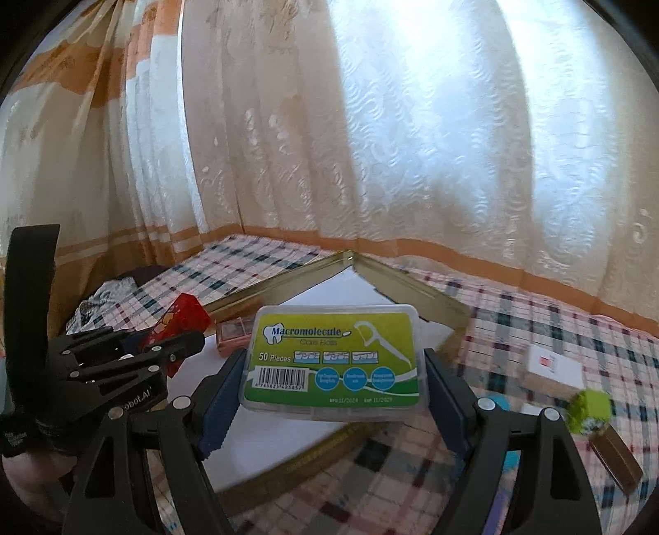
real distance point x=183, y=151 to point x=303, y=308 - 62.2 cm.
closer to camera (point x=457, y=260 vs point x=226, y=253) - Point x=457, y=260.
line length point x=440, y=387 to point x=457, y=260 - 32.8 cm.
point x=289, y=343 to point x=226, y=253 dist - 46.4 cm.
